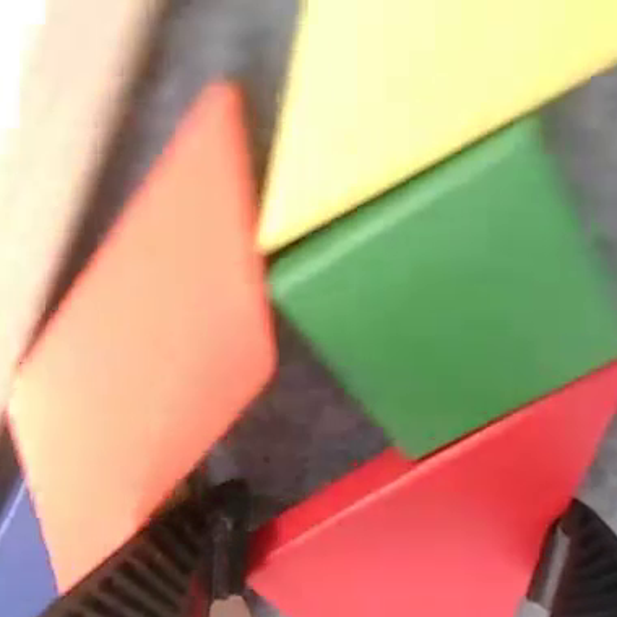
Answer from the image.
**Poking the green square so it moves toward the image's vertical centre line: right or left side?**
right

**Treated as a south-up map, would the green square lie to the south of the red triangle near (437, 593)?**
yes

